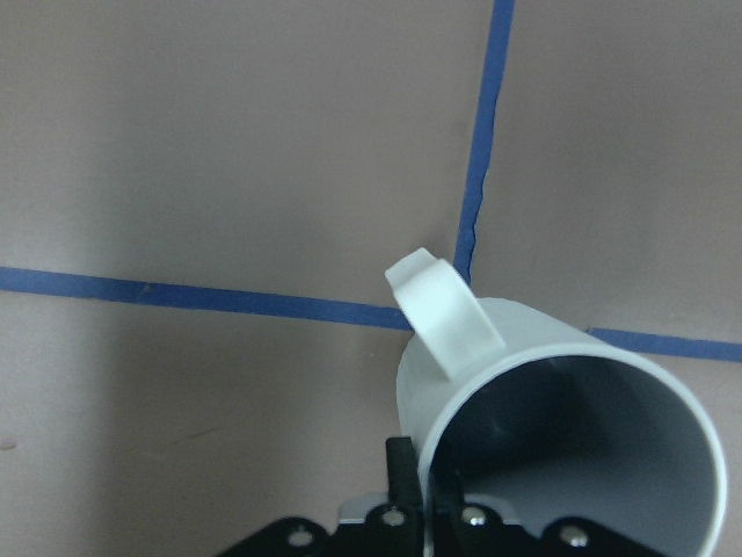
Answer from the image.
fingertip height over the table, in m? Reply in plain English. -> The drop is 0.089 metres.
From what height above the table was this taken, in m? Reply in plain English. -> It's 0.239 metres up.
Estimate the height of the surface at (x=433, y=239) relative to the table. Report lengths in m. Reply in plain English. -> It's 0.000 metres up.
